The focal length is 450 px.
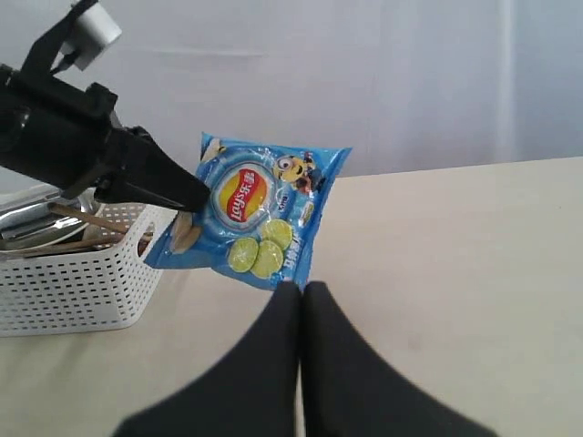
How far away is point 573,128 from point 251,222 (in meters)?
0.77

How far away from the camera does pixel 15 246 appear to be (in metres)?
0.43

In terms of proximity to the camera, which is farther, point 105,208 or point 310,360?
point 105,208

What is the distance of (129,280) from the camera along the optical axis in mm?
426

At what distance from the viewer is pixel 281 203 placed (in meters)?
0.29

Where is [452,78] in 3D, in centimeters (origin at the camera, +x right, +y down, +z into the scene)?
(27.4, -20.7, 76.7)

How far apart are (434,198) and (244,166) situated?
1.263 feet

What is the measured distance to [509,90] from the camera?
780 millimetres

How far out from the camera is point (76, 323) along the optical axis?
0.43 meters

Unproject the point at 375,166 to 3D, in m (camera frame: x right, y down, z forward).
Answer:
(0.160, -0.065, 0.848)

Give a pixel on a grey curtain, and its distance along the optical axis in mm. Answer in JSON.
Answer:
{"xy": [364, 82], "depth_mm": 766}

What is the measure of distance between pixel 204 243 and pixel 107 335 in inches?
7.75

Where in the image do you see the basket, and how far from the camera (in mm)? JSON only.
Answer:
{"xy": [74, 274], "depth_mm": 394}

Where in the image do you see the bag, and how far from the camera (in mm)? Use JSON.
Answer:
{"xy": [260, 214], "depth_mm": 292}

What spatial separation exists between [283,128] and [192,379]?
520 mm

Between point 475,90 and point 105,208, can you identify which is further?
point 475,90

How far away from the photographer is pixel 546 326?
0.39m

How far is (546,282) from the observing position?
438mm

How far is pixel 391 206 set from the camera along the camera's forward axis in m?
0.61
